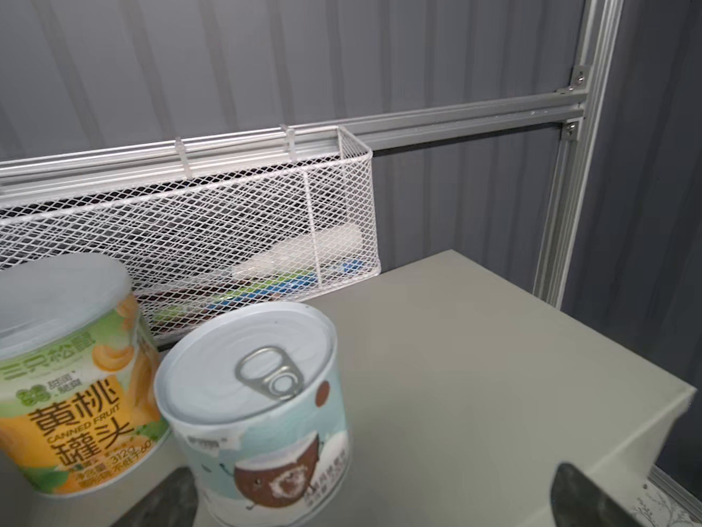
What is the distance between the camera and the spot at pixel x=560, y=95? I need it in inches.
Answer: about 19.0 inches
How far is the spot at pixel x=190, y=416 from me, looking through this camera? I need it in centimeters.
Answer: about 13.0 centimeters
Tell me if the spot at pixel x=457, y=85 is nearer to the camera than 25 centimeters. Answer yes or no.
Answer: no
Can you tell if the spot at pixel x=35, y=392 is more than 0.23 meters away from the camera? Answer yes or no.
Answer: no
